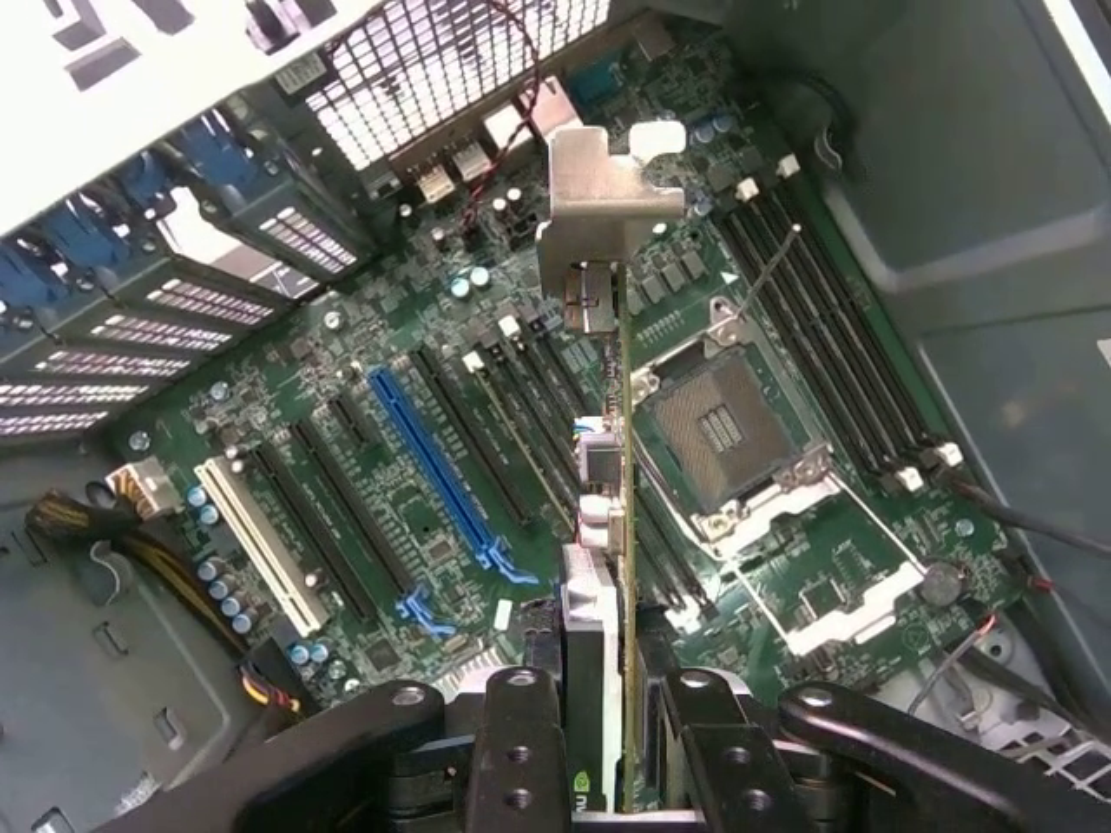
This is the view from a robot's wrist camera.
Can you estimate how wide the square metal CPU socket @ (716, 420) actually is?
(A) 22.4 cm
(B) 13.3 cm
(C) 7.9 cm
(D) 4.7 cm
D
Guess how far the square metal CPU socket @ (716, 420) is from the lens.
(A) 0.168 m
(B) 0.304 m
B
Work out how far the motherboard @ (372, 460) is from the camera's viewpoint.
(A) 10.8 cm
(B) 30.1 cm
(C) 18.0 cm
B
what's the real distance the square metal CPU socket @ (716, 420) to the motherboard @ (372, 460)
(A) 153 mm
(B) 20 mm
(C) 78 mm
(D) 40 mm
A
